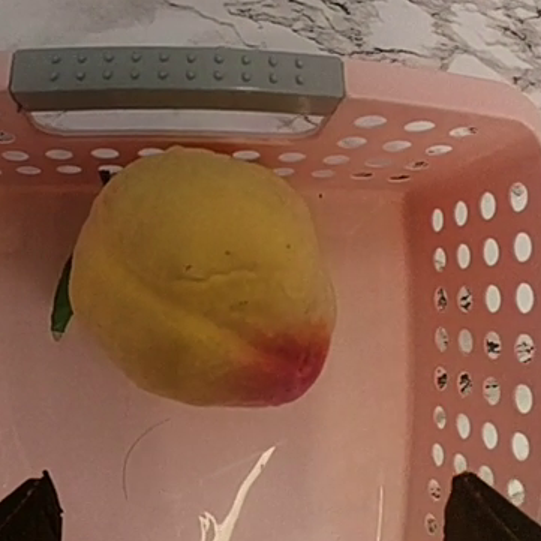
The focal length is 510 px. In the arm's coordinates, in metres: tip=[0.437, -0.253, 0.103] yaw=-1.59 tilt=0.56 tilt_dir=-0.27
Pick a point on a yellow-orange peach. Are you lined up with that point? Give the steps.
Yellow-orange peach: pixel (198, 279)
Going straight down, the gripper lands at: (215, 416)
Error right in the picture ≈ -0.008 m
Error up in the picture ≈ 0.048 m
Picture right, in the arm's axes = (cos(yaw), sin(yaw)) = (cos(-1.59), sin(-1.59)) = (-0.019, -1.000)
Picture up, in the arm's axes = (-sin(yaw), cos(yaw)) = (1.000, -0.019)
Move = error right · picture right + error up · picture up = -0.008 · (-0.019, -1.000) + 0.048 · (1.000, -0.019) = (0.048, 0.007) m
New position = tip + move = (0.437, -0.253) + (0.048, 0.007) = (0.485, -0.246) m
Length of the move = √(0.048² + 0.007²) = 0.049 m
Lined up (within 0.02 m)? 0.049 ≥ 0.02, so no
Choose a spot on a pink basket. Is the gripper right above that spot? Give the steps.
Pink basket: pixel (477, 327)
Going straight down, the gripper lands at: (215, 416)
Error right in the picture ≈ 0.083 m
Error up in the picture ≈ 0.032 m
Picture right, in the arm's axes = (cos(yaw), sin(yaw)) = (cos(-1.59), sin(-1.59)) = (-0.019, -1.000)
Picture up, in the arm's axes = (-sin(yaw), cos(yaw)) = (1.000, -0.019)
Move = error right · picture right + error up · picture up = 0.083 · (-0.019, -1.000) + 0.032 · (1.000, -0.019) = (0.030, -0.084) m
New position = tip + move = (0.437, -0.253) + (0.030, -0.084) = (0.467, -0.337) m
Length of the move = √(0.030² + (-0.084)²) = 0.089 m
Lined up (within 0.02 m)? 0.089 ≥ 0.02, so no
